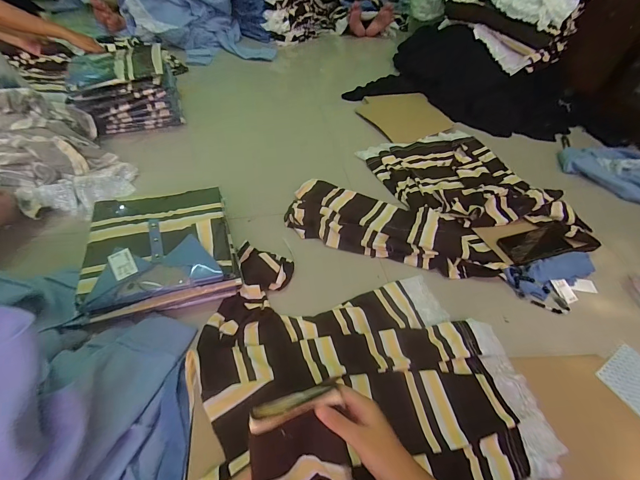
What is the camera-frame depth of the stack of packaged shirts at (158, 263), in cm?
65.6
